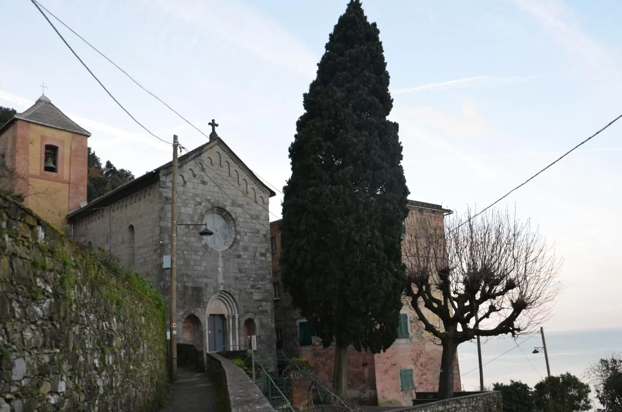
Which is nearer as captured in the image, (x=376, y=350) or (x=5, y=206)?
(x=5, y=206)

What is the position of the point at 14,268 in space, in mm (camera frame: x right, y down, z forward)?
(-2358, 498, 4409)

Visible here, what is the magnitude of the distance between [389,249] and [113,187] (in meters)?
32.6

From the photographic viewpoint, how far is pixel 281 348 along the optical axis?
28062 millimetres

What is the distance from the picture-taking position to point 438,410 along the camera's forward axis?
736 inches

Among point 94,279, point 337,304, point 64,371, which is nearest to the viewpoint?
point 64,371

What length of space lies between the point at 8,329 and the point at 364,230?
624 inches

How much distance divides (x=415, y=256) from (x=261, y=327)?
8169mm

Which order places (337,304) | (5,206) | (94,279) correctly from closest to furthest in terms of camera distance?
(5,206) < (94,279) < (337,304)

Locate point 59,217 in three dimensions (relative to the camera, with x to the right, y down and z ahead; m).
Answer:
(-13.05, 0.61, 28.82)

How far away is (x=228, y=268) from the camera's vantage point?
991 inches

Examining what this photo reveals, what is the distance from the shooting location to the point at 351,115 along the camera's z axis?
20.7 m

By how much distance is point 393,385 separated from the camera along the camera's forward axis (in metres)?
25.1

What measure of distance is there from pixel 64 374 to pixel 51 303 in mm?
741

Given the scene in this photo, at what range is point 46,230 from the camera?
205 inches

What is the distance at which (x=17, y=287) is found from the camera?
175 inches

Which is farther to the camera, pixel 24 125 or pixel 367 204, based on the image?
pixel 24 125

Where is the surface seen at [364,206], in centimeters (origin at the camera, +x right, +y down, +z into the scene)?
(194, 2, 1993)

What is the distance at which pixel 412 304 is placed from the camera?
69.0 ft

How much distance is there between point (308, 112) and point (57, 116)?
655 inches

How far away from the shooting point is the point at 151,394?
1100cm

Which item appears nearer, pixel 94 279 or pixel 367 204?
pixel 94 279

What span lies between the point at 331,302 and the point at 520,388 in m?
12.3
